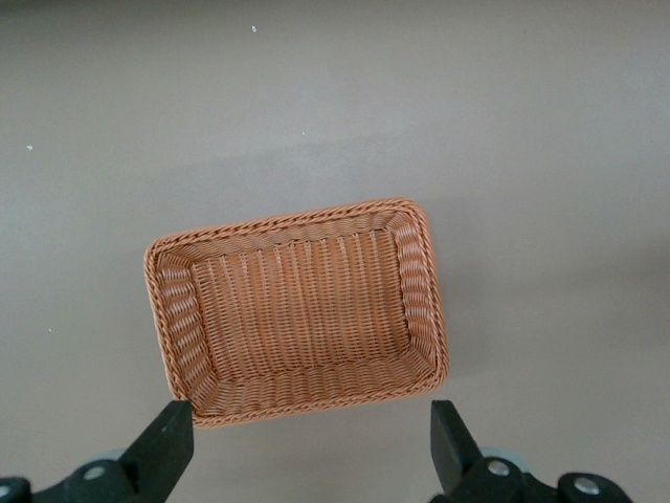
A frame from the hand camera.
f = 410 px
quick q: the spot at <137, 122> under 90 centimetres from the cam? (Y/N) Y
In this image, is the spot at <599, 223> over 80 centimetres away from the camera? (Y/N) N
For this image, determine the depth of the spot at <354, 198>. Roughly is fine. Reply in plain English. 53 centimetres or so.
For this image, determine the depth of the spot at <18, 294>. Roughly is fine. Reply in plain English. Roughly 53 centimetres.
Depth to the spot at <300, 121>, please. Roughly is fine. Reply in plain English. Around 52 centimetres.
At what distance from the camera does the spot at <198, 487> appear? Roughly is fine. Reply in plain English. About 55 centimetres.
